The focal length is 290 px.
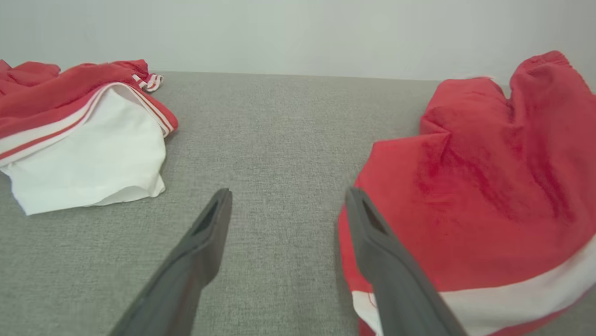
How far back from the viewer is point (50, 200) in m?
0.18

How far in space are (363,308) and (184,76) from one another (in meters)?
0.39

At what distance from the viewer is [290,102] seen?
340 mm

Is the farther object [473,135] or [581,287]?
[473,135]

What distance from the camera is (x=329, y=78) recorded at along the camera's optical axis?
0.43 m

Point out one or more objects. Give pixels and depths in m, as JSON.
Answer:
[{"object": "garment", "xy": [500, 188], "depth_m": 0.214}]

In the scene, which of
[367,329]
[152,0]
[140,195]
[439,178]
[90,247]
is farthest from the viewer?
[152,0]

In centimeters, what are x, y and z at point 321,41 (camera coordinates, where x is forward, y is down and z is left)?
(60.4, -26.3, -5.0)

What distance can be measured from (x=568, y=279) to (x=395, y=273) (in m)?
0.17

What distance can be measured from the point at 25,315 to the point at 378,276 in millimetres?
191

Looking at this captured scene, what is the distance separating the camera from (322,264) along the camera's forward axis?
0.17 metres

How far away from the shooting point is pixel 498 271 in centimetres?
16.9

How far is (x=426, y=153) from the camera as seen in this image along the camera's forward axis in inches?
8.99

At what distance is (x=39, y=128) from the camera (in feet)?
0.69

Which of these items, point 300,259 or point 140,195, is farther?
point 140,195

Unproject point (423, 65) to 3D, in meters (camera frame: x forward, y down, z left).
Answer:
(0.654, -0.229, -0.282)

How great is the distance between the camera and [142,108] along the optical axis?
0.24 metres

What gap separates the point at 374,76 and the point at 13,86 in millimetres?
613
